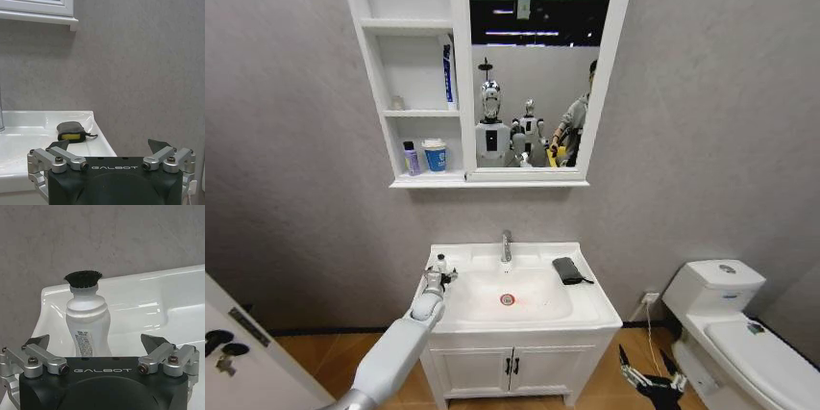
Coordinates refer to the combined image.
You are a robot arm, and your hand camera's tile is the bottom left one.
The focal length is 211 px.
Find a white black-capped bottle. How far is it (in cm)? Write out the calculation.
Pixel: (86, 320)
Edge pixels: (65, 314), (109, 313)
Size in pixels = sqrt((109 - 65)^2 + (314 - 313)^2) = 44 px
True size: about 4.1 cm
Distance = focal length * true size / size in pixels = 211 * 4.1 / 44 = 19.7 cm
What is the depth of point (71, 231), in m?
0.368
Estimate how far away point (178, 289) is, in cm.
37.2
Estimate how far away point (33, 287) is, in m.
0.414
